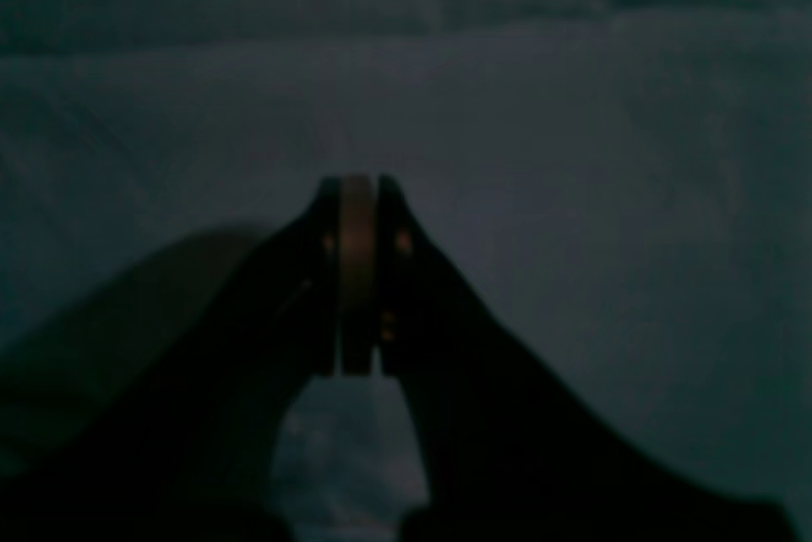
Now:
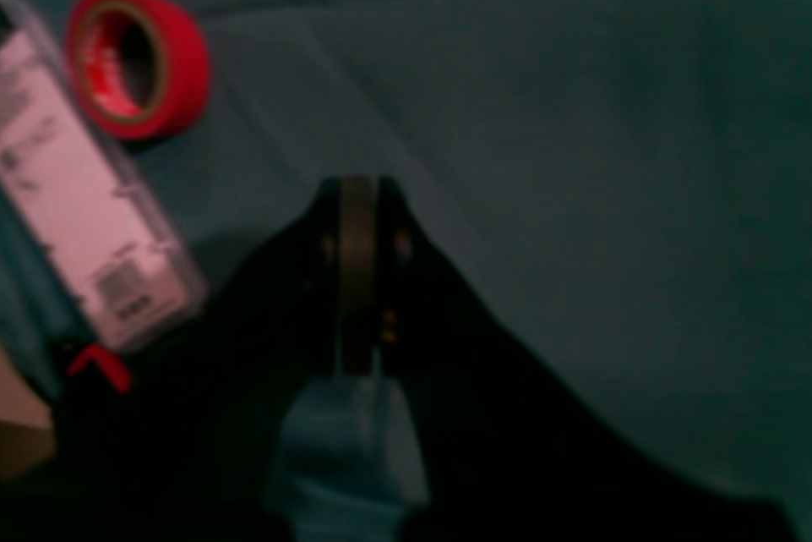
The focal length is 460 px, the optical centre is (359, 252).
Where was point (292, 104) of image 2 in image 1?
[34, 144]
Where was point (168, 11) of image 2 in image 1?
out of view
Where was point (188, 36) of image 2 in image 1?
out of view
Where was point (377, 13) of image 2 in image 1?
[97, 66]
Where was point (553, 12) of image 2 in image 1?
[235, 75]
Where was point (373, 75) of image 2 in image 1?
[100, 121]
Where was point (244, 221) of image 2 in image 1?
[2, 253]
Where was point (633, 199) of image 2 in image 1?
hidden
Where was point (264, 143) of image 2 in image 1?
[12, 179]
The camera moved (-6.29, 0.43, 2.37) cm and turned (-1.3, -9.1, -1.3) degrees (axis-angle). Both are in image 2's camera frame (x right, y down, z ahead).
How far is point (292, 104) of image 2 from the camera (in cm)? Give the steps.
In image 1: (34, 144)
Lens distortion: small
Corrected for the turn = (34, 144) rotated by (1.3, 9.1, 1.3) degrees = (134, 137)
Disparity in x = 134 - 292 = -158 px
Pixels from centre = 134 - 359 = -225 px
Depth = (focal length * move right - pixels from centre * move ahead) / disparity = (460 * (-6.29) - (-225) * 2.37) / (-158) = (-2893.4 - (-533.25)) / (-158) = -2360.15 / (-158) = 14.9 cm
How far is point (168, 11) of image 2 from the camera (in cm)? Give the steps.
In image 1: out of view, so can't triangulate
Estimated depth: about 14.4 cm
